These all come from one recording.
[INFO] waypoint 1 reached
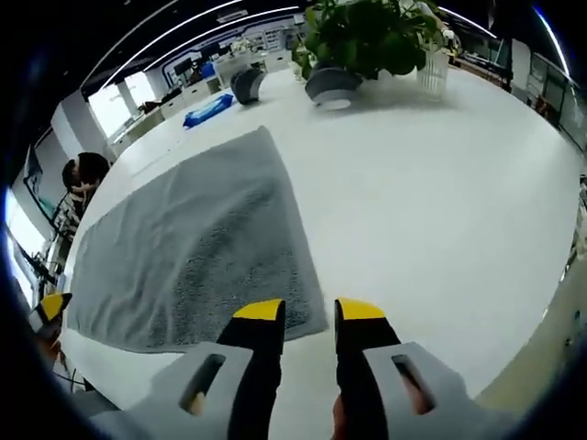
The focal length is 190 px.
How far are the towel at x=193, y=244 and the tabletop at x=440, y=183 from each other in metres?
Roughly 0.288 meters
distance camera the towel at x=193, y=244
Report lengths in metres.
Roughly 0.192 meters
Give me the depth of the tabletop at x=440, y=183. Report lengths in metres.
Roughly 0.179 meters
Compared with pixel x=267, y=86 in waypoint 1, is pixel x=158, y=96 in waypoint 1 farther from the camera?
Yes
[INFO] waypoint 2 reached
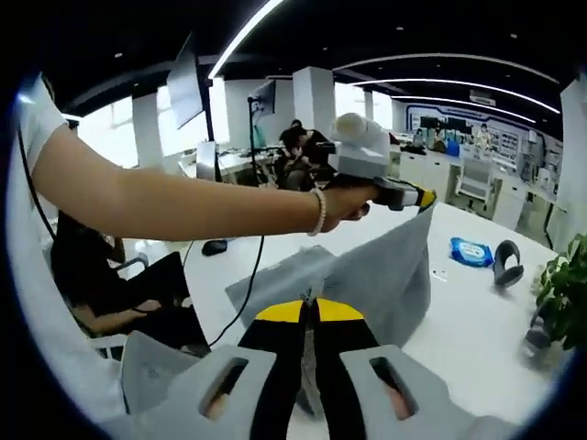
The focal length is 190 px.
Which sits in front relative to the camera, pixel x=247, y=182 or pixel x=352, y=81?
Pixel x=247, y=182
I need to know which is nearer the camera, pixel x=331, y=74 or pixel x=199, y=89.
Pixel x=199, y=89
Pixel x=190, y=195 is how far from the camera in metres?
Roughly 0.144 meters
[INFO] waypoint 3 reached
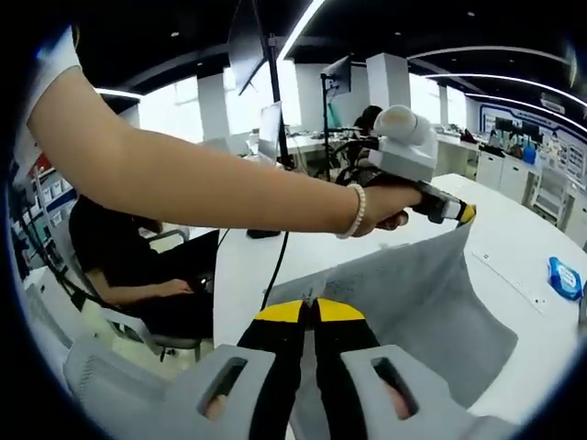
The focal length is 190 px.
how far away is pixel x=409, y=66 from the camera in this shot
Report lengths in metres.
Roughly 3.642 meters
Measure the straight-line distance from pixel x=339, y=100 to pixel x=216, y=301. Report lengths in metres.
Roughly 5.210 meters
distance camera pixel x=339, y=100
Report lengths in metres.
Roughly 4.352 meters
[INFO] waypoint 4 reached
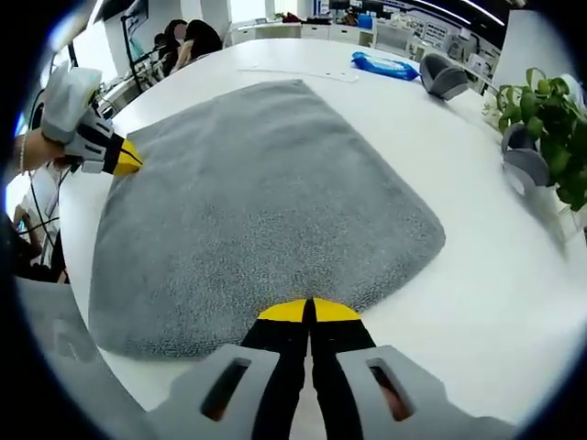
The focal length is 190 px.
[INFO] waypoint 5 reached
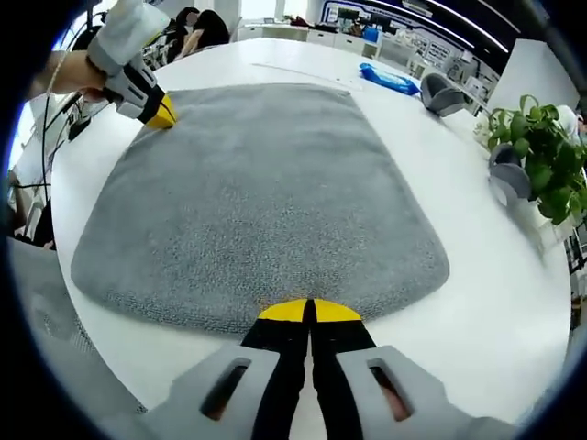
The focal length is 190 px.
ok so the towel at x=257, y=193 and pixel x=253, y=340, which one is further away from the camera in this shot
The towel at x=257, y=193
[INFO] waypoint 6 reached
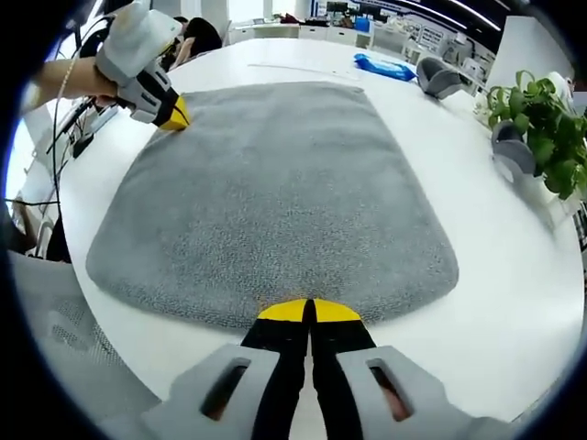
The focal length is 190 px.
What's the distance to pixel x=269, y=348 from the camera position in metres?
Roughly 0.062 meters
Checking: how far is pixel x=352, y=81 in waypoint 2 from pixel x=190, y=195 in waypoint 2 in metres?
Roughly 6.749 meters
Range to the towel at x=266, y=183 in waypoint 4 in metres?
Roughly 0.163 meters
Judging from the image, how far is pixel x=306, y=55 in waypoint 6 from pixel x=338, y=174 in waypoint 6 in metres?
Roughly 0.535 meters
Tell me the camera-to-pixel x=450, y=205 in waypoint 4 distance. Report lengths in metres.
Roughly 0.162 meters
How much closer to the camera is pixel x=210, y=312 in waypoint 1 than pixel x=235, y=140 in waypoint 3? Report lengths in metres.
4.267 meters
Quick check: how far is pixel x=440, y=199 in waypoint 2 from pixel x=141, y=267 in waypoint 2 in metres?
Roughly 3.281 meters
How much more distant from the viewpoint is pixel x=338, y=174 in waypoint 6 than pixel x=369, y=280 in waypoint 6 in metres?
Roughly 0.050 meters
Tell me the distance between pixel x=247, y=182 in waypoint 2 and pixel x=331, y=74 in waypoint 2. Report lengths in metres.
Roughly 3.736 meters
